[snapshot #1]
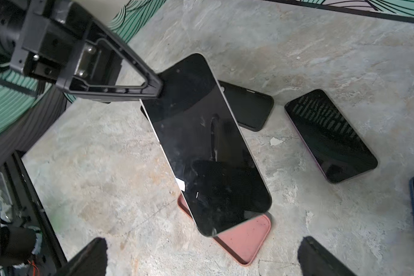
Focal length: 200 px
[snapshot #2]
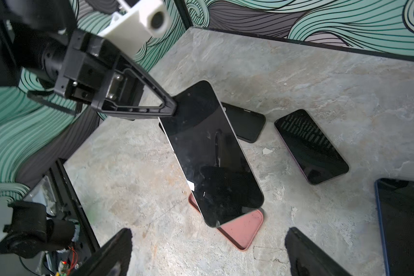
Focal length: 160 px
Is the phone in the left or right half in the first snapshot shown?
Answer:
Right
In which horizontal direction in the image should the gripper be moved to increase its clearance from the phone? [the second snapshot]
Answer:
Left
